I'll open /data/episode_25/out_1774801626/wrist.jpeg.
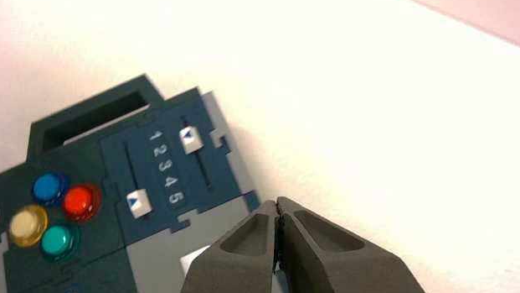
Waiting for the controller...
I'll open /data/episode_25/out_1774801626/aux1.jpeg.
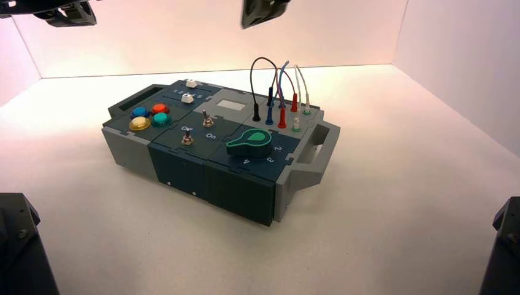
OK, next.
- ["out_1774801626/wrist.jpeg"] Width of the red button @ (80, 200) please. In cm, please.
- 2.7 centimeters
